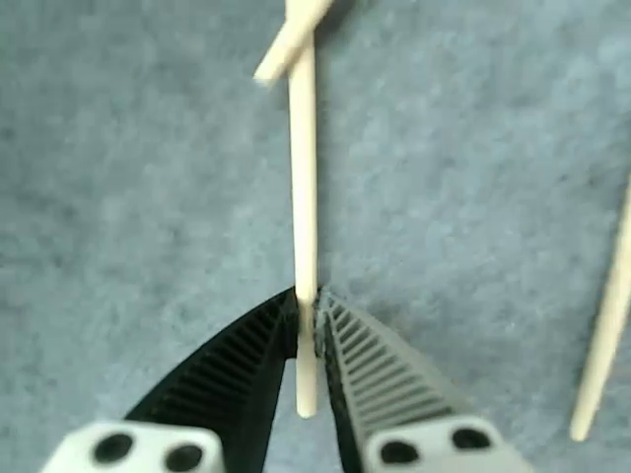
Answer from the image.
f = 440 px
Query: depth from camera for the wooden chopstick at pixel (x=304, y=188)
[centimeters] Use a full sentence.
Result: The wooden chopstick at pixel (x=304, y=188) lies at roughly 10.7cm from the camera.
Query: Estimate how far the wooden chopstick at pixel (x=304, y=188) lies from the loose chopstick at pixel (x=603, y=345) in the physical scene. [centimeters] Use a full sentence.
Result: Taking depth into account, the loose chopstick at pixel (x=603, y=345) and the wooden chopstick at pixel (x=304, y=188) are 9.6cm apart.
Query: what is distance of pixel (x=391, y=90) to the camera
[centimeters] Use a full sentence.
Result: The depth of pixel (x=391, y=90) is 10.3cm.
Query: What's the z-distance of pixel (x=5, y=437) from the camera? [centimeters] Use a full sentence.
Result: The camera sees pixel (x=5, y=437) at a depth of 15.2cm.
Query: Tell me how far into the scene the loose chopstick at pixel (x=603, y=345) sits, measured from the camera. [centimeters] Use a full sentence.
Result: The photo places the loose chopstick at pixel (x=603, y=345) at a depth of 12.6cm.
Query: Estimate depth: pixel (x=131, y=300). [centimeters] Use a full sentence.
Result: The camera is separated from pixel (x=131, y=300) by 12.7cm.
